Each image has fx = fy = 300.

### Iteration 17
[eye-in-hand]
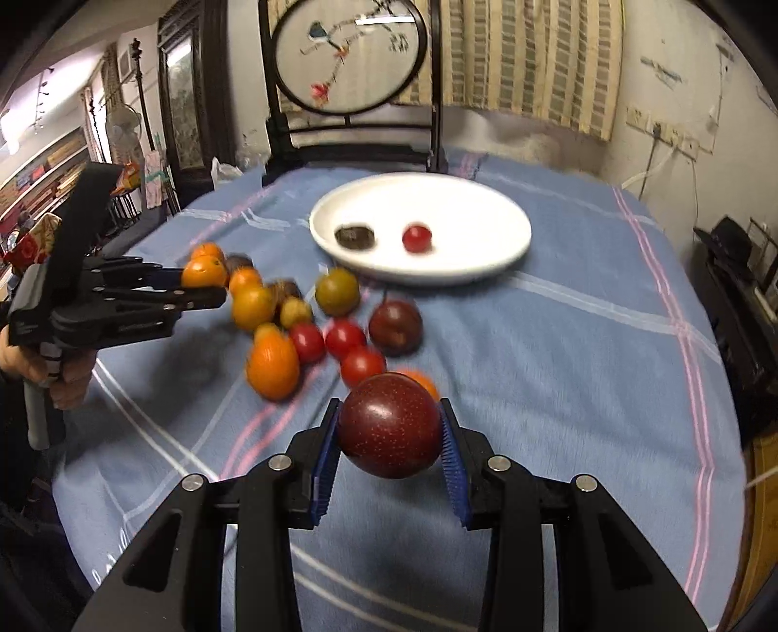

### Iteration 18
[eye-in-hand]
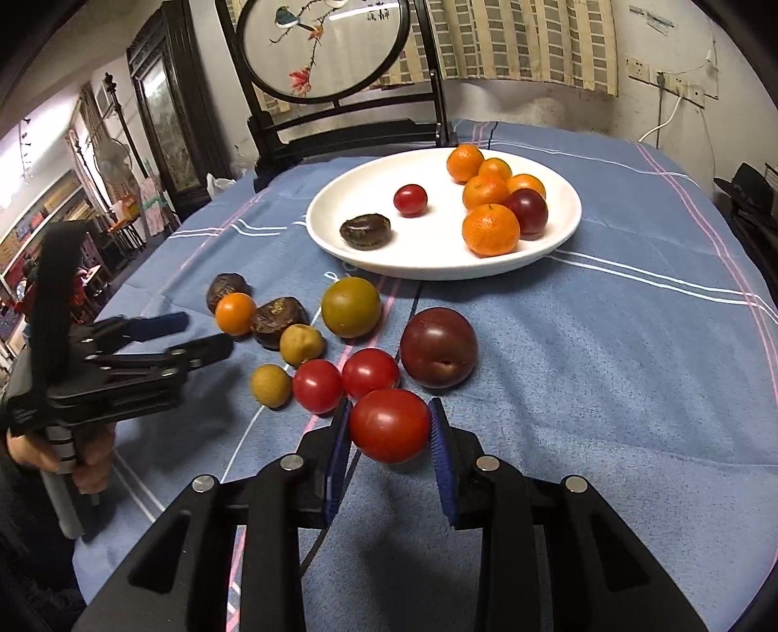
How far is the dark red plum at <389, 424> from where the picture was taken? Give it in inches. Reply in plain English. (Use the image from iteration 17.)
About 3.6 in from the camera.
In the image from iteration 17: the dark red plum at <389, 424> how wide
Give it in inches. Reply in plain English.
1.4 in wide.
